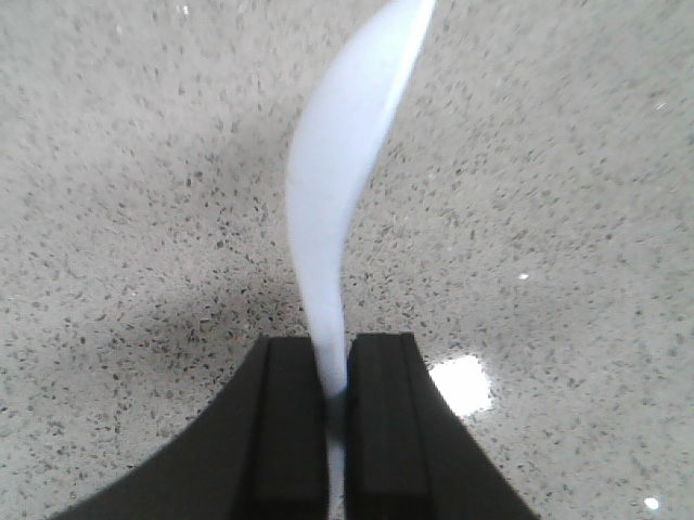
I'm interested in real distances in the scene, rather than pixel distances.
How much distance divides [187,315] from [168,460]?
159mm

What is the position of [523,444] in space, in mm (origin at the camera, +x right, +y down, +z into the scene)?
(79, 87, 227)

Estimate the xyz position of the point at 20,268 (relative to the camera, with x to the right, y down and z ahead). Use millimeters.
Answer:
(-130, 13, 225)

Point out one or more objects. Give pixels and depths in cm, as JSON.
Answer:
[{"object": "pale blue-white spoon", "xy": [338, 179], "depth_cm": 10.1}]

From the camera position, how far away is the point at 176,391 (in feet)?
0.729

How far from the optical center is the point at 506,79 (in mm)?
250

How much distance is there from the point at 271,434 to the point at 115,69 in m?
0.206

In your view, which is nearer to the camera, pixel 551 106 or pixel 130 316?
pixel 130 316

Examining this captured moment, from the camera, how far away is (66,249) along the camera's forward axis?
8.93 inches

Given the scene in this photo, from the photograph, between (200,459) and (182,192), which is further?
(182,192)

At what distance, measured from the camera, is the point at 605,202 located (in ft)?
0.798

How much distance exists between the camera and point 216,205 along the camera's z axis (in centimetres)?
23.4

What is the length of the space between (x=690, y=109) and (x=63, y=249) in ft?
0.943

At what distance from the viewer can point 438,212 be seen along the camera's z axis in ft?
0.783

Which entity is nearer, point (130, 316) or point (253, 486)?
point (253, 486)

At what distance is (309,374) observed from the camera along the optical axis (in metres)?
0.100

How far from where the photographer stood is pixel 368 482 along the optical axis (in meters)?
0.076

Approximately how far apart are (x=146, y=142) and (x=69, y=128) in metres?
0.033
